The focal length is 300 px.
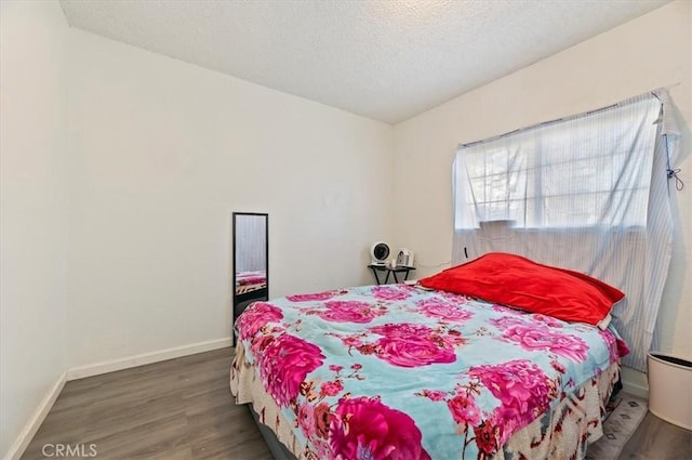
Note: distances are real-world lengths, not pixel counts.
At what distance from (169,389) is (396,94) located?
11.3 feet

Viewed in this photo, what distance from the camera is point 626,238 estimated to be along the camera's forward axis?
84.6 inches

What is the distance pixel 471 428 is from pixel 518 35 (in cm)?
273

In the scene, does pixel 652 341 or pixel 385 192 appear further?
pixel 385 192

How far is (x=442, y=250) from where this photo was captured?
139 inches

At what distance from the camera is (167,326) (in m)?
2.68

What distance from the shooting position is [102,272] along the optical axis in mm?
2410

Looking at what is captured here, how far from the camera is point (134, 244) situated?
100.0 inches

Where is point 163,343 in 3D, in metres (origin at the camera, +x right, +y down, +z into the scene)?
(-1.63, 1.02, 2.66)

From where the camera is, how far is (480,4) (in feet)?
6.65

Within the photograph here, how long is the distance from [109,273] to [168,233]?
525 millimetres

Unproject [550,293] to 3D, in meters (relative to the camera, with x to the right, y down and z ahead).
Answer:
(1.40, 0.44, 2.03)

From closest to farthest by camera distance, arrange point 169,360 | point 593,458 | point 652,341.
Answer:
point 593,458
point 652,341
point 169,360

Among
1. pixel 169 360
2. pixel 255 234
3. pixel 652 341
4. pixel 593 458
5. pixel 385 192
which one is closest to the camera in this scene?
pixel 593 458

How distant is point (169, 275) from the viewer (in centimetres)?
269

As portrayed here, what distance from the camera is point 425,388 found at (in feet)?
3.21

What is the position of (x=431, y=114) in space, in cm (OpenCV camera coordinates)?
(107, -144, 371)

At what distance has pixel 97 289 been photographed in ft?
7.86

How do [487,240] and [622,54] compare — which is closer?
[622,54]

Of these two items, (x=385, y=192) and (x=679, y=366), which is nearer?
(x=679, y=366)

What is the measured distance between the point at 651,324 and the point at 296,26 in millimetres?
3281

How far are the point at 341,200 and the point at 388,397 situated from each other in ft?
10.00

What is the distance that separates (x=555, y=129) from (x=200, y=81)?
3.23 metres
